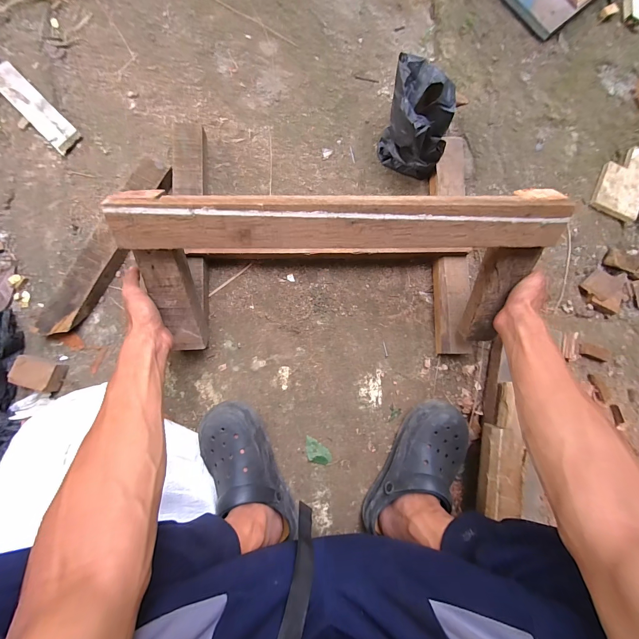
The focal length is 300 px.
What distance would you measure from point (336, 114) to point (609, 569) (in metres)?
0.794

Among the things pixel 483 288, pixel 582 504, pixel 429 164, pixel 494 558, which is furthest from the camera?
pixel 429 164

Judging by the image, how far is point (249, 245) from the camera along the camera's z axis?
0.382 meters

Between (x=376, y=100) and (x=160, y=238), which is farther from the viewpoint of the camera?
(x=376, y=100)

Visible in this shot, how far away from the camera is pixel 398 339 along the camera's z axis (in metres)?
0.610

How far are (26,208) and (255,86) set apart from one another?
545 mm

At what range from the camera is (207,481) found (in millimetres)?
490

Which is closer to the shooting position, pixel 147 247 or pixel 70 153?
pixel 147 247

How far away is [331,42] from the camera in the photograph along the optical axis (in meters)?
0.672

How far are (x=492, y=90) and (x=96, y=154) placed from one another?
87.1 centimetres

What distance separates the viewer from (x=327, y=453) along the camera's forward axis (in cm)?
57.7

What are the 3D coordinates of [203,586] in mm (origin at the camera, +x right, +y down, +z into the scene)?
(-115, 266, 295)

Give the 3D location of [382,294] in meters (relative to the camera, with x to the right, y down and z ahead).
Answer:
(0.132, -0.053, 0.622)

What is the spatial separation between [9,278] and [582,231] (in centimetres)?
118.3

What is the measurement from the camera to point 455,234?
381 millimetres

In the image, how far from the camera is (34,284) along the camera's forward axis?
1.937 feet

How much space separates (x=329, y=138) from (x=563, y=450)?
2.191 feet

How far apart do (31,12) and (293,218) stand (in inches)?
32.93

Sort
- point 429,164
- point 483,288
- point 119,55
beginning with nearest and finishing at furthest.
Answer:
1. point 483,288
2. point 429,164
3. point 119,55

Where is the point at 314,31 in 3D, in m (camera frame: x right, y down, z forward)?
(-0.012, -0.650, 0.670)

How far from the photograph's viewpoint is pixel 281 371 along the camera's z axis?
59.4cm

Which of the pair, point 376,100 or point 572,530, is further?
point 376,100

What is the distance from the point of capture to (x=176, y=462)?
0.479m
